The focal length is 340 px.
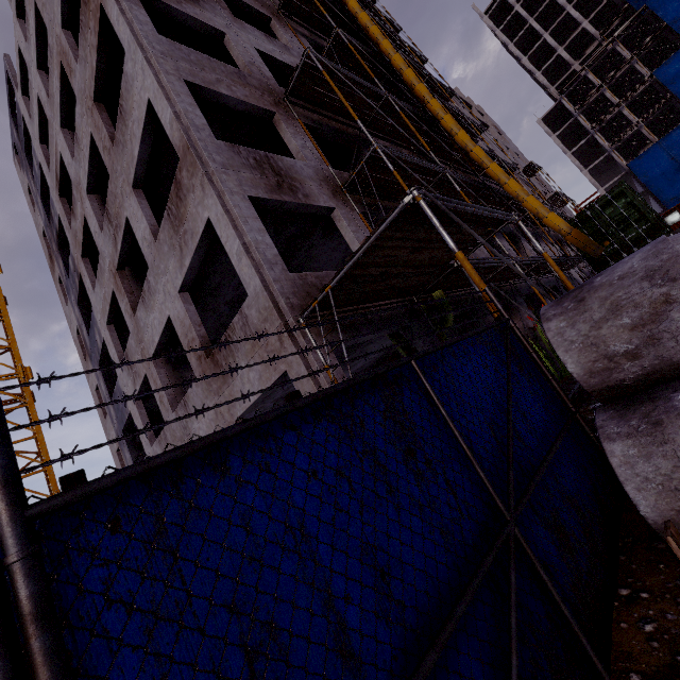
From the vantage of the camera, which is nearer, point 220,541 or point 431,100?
point 220,541

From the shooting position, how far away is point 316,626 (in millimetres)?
1213

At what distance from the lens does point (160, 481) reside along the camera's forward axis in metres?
1.17

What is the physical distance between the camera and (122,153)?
1054 centimetres

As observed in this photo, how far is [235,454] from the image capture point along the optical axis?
136cm

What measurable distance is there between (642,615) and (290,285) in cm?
633

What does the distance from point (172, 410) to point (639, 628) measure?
12.3 meters

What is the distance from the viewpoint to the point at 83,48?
11250mm

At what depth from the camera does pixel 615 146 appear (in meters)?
51.8

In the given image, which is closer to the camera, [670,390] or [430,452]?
[430,452]

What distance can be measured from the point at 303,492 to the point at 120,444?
21.2 m

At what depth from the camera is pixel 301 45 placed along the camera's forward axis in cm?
1589

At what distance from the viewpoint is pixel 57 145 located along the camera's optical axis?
15938 millimetres

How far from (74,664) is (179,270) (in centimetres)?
957

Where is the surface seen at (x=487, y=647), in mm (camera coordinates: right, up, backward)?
(673, -1407, -1555)

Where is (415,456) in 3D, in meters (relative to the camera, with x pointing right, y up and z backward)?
(0.43, -0.66, -1.92)

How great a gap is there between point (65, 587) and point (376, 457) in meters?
1.25

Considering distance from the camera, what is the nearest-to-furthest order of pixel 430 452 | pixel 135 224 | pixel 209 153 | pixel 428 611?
pixel 428 611 → pixel 430 452 → pixel 209 153 → pixel 135 224

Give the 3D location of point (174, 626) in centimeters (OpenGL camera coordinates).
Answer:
(-49, -85, -101)

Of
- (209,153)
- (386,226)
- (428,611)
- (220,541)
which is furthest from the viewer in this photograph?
(209,153)

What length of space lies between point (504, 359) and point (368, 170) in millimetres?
8520

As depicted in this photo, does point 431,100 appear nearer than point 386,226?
No

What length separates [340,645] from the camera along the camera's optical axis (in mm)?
1226
